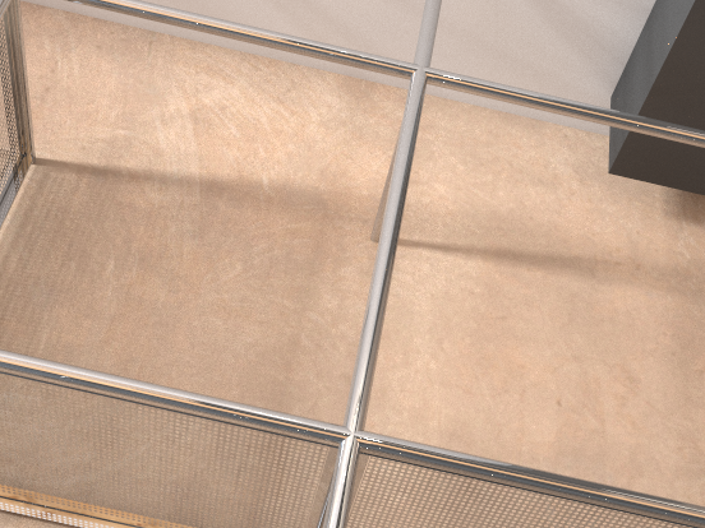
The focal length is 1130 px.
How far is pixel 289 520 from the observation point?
137cm

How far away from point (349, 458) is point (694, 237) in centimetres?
100

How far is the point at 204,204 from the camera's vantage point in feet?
5.93

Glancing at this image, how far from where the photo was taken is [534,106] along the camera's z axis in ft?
5.01

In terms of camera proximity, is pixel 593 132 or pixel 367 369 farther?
pixel 593 132

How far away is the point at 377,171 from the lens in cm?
191

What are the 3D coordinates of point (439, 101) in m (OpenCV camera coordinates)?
(0.16, -0.29, 2.03)

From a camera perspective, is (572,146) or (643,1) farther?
(572,146)

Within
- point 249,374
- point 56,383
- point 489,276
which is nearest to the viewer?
point 56,383

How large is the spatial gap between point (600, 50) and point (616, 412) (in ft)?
2.03

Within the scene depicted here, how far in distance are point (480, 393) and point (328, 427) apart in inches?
21.5

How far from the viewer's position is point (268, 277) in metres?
1.74

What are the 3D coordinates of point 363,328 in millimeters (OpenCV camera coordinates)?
(12, 72, 1257)

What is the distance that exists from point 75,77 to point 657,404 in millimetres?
1095

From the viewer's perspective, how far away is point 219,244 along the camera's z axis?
69.4 inches

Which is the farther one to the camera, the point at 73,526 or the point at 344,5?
the point at 344,5

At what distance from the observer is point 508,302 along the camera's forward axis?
1.78m

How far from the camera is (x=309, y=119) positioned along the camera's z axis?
1.96 m

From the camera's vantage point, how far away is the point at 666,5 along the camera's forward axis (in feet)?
5.68

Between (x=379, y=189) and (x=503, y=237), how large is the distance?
22cm

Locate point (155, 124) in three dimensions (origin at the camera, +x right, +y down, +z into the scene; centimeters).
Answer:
(-33, -23, 189)

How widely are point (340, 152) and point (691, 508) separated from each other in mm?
943

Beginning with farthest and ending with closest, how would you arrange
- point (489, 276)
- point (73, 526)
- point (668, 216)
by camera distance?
1. point (668, 216)
2. point (489, 276)
3. point (73, 526)
